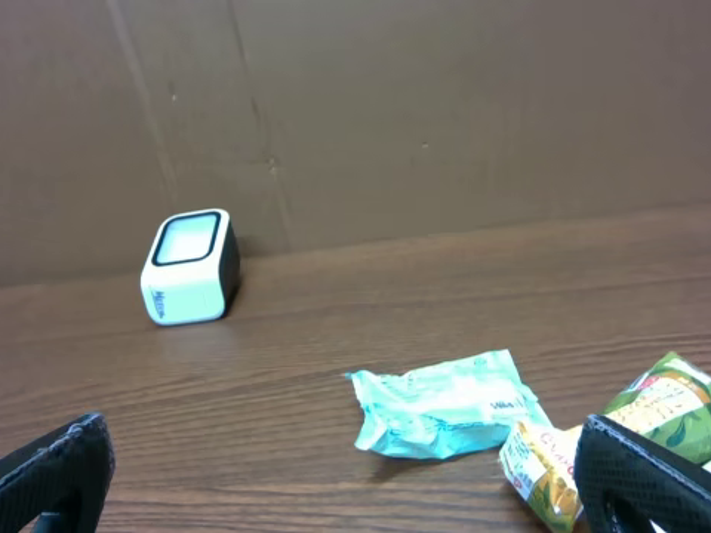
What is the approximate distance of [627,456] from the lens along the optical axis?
0.260 ft

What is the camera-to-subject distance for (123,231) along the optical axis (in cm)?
68.0

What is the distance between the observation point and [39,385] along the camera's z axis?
0.464 metres

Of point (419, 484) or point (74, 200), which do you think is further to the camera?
point (74, 200)

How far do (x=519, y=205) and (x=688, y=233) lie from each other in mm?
182

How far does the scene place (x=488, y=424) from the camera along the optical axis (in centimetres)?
30.8

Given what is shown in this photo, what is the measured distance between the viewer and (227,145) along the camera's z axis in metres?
0.612

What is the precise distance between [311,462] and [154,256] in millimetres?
323

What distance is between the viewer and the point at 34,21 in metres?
0.561

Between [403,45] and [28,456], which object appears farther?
[403,45]

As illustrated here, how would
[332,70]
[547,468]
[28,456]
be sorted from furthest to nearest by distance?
1. [332,70]
2. [547,468]
3. [28,456]

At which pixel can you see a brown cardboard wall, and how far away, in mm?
(464, 105), 568 mm

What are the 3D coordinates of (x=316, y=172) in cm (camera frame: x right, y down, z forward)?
(-5.1, -12.1, 61.8)

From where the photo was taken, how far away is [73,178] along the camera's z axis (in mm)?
649

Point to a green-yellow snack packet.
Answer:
(642, 422)

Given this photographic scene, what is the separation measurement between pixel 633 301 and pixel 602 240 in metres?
0.129

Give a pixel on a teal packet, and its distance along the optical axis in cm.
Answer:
[448,401], 32.3 cm

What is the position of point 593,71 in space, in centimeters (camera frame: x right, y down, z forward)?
(26.6, -21.8, 54.1)

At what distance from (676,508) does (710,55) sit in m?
0.625

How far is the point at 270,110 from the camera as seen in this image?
1.929ft
